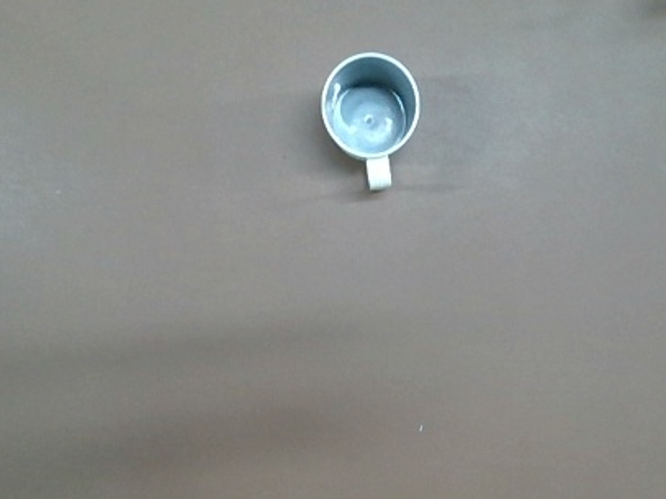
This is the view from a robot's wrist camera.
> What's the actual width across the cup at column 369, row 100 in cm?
Roughly 9.0 cm.
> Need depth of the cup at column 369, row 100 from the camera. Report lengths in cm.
I'd estimate 60.1 cm.
